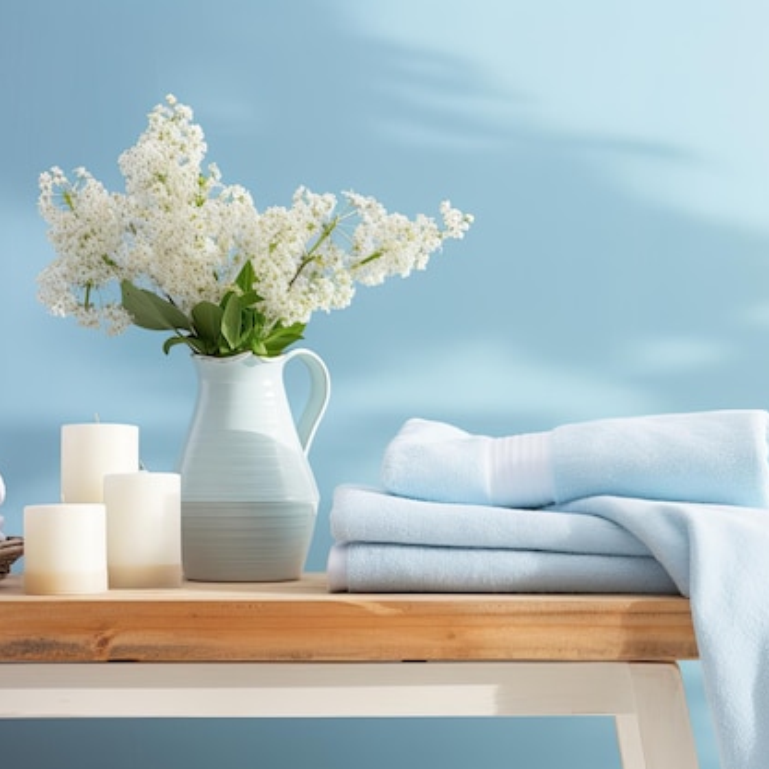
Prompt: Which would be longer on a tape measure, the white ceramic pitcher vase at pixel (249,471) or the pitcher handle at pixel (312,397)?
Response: Larger one: the white ceramic pitcher vase.

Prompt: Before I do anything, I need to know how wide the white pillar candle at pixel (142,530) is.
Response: I'd say 0.2 feet.

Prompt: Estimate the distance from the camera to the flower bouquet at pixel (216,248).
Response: Maybe 6.0 feet.

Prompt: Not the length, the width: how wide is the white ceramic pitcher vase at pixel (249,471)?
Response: It measures about 0.4 feet.

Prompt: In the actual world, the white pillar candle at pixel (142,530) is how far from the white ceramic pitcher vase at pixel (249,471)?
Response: Looks like 0.4 feet.

